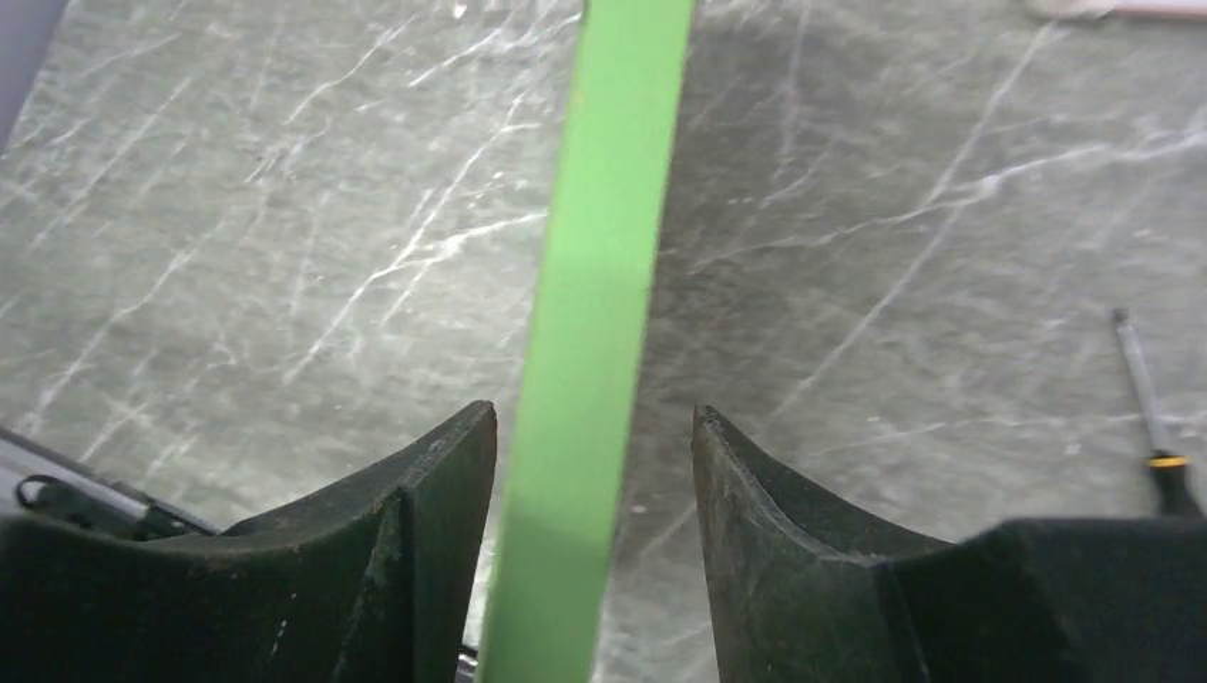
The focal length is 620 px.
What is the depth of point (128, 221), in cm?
48.7
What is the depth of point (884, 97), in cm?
43.6
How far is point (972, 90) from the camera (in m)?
0.431
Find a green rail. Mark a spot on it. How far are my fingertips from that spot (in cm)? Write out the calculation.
Where the fingertips would meet: at (590, 416), depth ≈ 14.9 cm
Green rail: at (618, 135), depth ≈ 15.9 cm
Ahead = object depth − fingertip depth = 15.9 − 14.9 = 1.0 cm
Right of the fingertips ≈ 0.7 cm
Down from the fingertips ≈ -7.1 cm
Total distance = √(ahead² + right² + down²) = √(1.0² + 0.7² + (-7.1)²) = 7.2 cm
